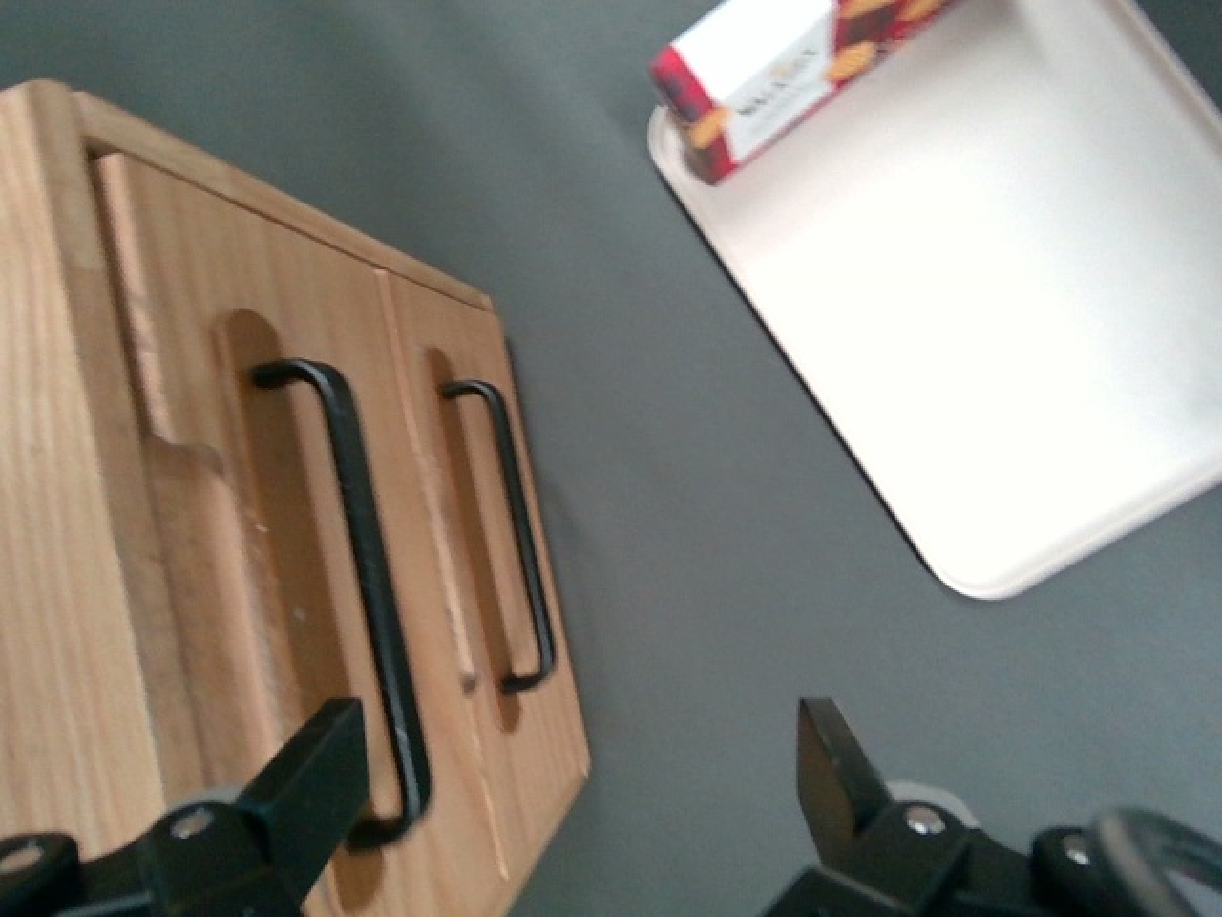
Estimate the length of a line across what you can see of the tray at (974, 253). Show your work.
Actual span ≈ 32.0 cm
Opposite edges: (884, 62), (1183, 501)
Span in the image = √((1183 − 884)² + (501 − 62)²) = 531 px
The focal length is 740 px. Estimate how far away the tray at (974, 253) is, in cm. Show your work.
Depth = focal length × actual span ÷ span in the image = 740 × 32.0 ÷ 531 = 44.6 cm
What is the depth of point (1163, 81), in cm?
42.1
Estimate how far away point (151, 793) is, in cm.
19.3
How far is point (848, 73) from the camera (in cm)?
44.6
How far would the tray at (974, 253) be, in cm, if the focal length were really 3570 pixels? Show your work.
Depth = focal length × actual span ÷ span in the image = 3570 × 32.0 ÷ 531 = 215.1 cm
